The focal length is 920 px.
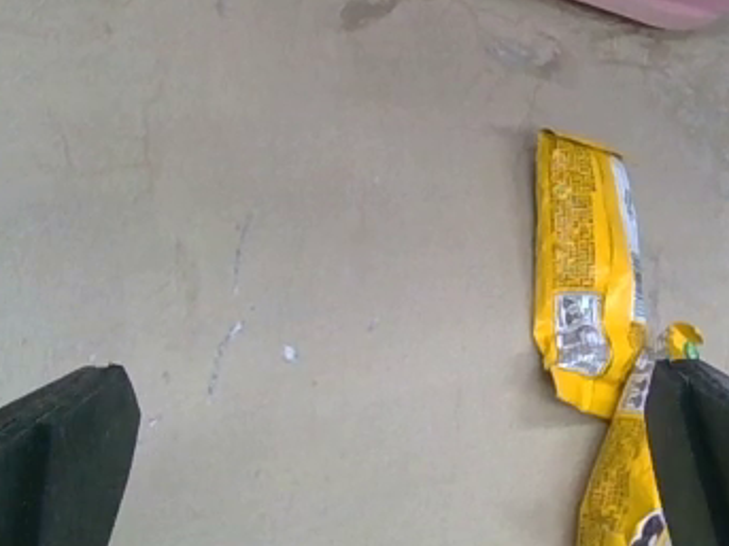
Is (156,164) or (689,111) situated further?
(689,111)

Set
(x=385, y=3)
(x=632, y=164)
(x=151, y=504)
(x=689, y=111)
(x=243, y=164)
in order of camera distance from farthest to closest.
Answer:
(x=689, y=111) → (x=632, y=164) → (x=385, y=3) → (x=243, y=164) → (x=151, y=504)

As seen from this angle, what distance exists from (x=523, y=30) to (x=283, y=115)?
0.141 metres

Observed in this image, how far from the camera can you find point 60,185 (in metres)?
0.310

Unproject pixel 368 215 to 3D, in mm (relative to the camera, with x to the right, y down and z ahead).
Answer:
(3, -23, 362)

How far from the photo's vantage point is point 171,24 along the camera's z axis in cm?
34.2

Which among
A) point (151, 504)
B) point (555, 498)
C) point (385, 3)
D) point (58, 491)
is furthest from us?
point (385, 3)

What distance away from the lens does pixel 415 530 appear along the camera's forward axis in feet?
1.109

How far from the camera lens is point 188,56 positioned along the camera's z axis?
34.3 cm

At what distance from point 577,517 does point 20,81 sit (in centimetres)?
26.7

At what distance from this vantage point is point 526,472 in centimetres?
36.6

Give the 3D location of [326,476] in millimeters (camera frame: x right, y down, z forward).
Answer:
(-12, 71, 327)

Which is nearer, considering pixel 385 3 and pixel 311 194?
pixel 311 194

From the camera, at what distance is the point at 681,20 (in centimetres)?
45.5

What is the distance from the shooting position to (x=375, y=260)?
359 millimetres

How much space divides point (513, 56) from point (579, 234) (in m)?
0.096

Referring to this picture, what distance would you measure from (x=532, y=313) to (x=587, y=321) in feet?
0.078

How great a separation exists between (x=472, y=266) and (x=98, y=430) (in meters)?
0.258

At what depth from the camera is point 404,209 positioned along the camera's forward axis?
37.1cm

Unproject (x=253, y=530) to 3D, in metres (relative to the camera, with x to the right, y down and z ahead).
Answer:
(-0.036, 0.085, 0.311)

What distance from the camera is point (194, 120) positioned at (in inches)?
13.29

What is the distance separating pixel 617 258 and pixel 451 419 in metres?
0.102

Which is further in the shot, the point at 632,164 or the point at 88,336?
the point at 632,164
